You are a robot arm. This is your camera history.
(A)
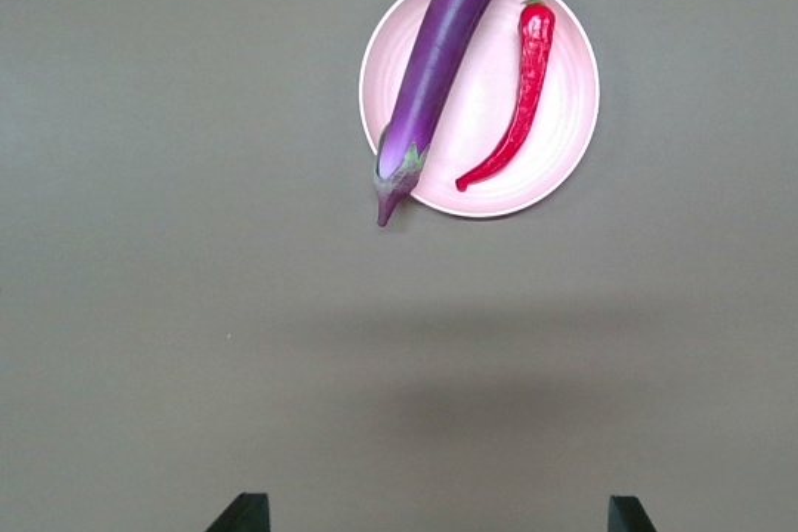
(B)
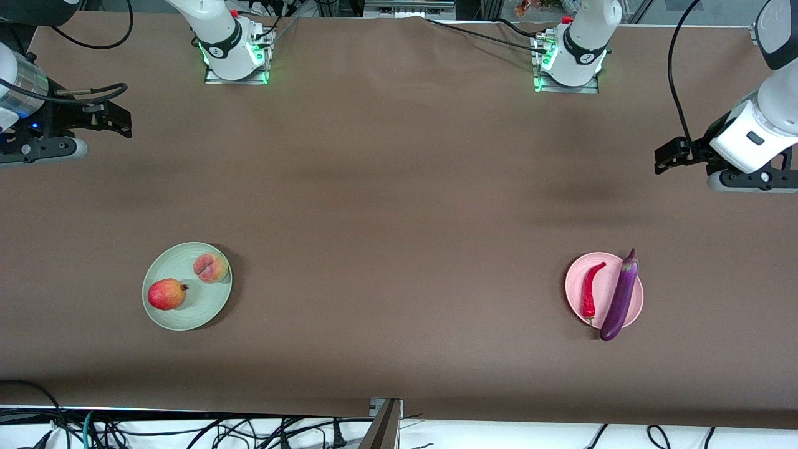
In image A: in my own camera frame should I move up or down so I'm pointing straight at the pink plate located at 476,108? up
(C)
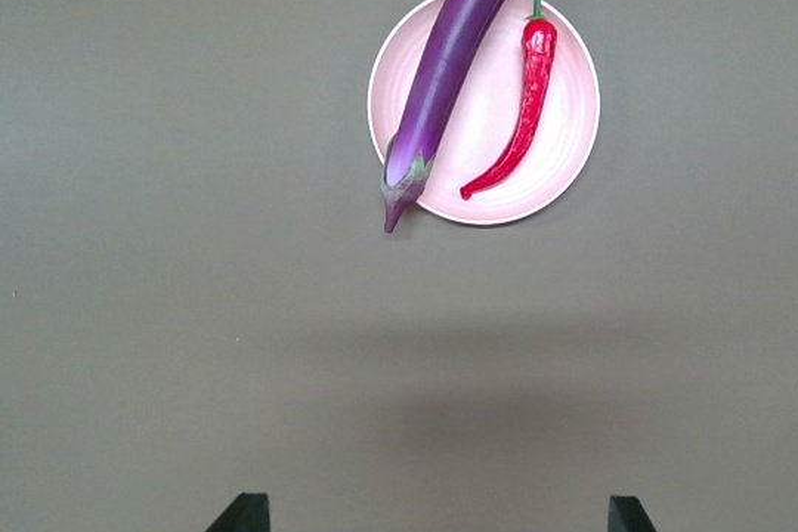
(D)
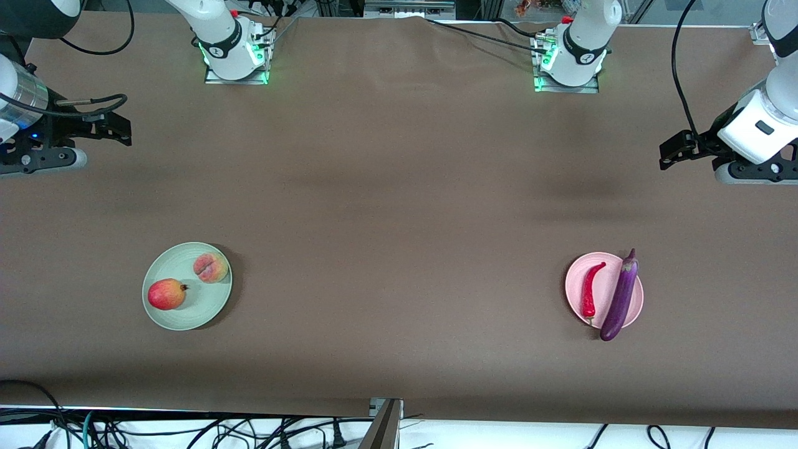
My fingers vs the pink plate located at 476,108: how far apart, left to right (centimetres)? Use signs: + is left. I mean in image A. -0.9
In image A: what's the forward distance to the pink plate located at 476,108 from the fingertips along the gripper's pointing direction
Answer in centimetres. 33.8
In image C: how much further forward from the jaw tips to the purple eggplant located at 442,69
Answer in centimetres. 30.2
